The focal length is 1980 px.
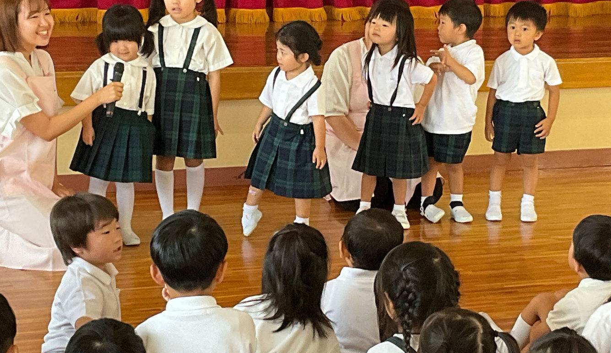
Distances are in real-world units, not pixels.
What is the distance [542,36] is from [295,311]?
21.6 feet

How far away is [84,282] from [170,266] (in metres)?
0.62

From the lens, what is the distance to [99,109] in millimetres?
6386

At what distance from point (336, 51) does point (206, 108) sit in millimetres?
695

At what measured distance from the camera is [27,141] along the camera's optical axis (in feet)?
20.4

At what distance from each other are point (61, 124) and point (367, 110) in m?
1.62

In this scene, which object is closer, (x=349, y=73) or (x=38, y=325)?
(x=38, y=325)

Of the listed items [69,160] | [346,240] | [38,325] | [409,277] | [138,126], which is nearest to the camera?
[409,277]

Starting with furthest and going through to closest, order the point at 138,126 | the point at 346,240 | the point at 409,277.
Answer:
the point at 138,126 → the point at 346,240 → the point at 409,277

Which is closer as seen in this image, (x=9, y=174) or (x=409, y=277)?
(x=409, y=277)

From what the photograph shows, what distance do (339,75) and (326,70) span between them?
0.06 m

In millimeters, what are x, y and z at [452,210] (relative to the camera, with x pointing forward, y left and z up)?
(7290, -544, -126)

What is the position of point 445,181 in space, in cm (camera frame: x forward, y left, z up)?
(823, -58, -2)

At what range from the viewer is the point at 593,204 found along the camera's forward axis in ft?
25.0

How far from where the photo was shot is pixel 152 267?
12.0 feet

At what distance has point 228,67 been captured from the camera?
25.6 ft

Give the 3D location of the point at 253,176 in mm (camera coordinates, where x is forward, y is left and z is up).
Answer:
(6710, 177, 1)

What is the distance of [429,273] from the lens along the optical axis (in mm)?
3689

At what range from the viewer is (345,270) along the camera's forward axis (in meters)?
4.43

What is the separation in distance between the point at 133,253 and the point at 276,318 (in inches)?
99.3

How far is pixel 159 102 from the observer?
6647 millimetres

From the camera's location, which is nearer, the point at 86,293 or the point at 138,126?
the point at 86,293

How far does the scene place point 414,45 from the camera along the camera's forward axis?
675 centimetres
